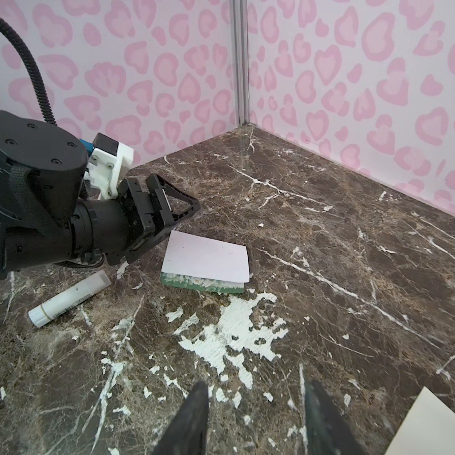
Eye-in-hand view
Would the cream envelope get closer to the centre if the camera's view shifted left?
no
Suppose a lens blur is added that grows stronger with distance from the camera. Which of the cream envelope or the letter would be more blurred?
the letter
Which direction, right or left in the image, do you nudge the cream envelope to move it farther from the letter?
right
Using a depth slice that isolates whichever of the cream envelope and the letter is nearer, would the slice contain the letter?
no
